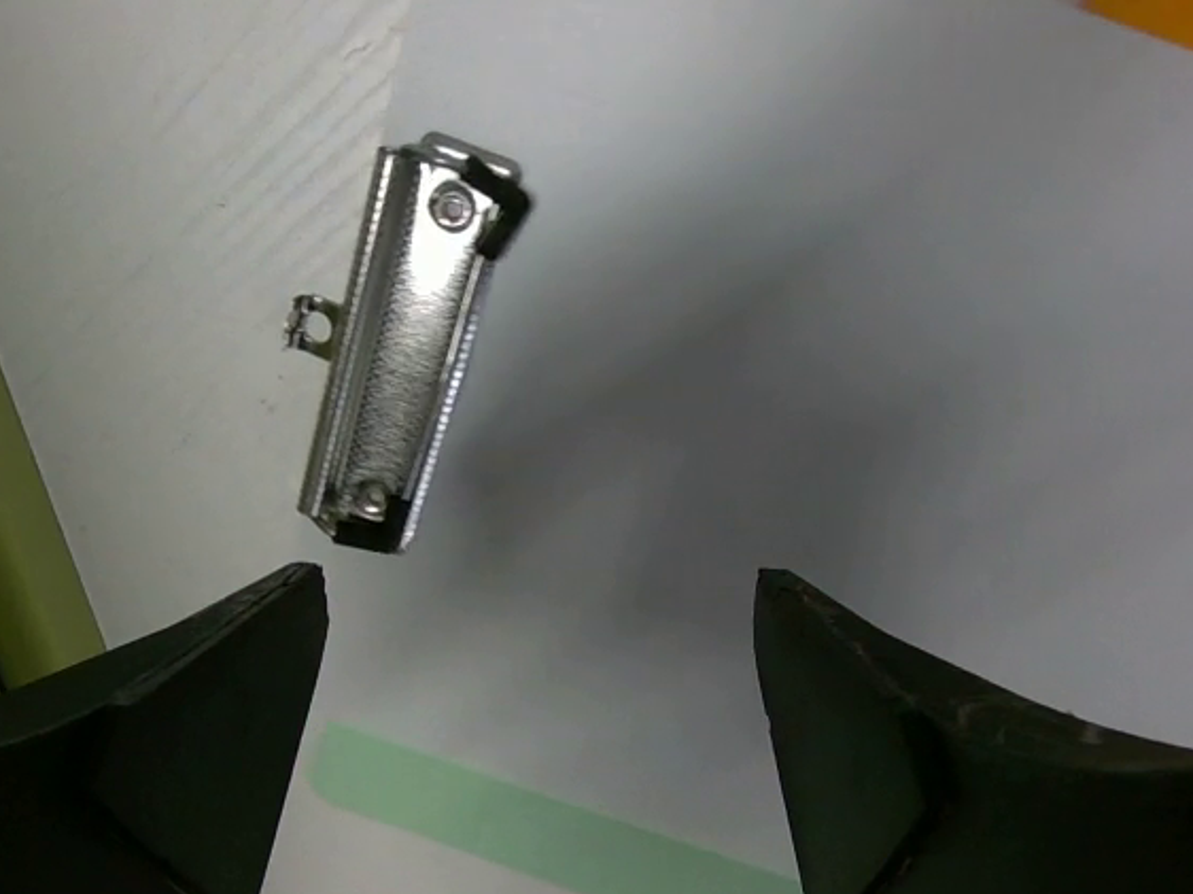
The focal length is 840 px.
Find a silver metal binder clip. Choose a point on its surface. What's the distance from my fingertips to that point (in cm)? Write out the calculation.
Where the fingertips would meet: pixel (535, 586), depth ≈ 14.9 cm
Silver metal binder clip: pixel (446, 207), depth ≈ 17.7 cm
Forward = object depth - fingertip depth = 17.7 - 14.9 = 2.8 cm
Right of the fingertips ≈ -2.0 cm
Down from the fingertips ≈ -7.8 cm
Straight-line distance = sqrt(forward^2 + right^2 + down^2) = sqrt(2.8^2 + (-2.0)^2 + (-7.8)^2) = 8.5 cm
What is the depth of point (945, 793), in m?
0.073
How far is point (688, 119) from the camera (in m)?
0.167
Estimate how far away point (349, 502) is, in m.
0.204
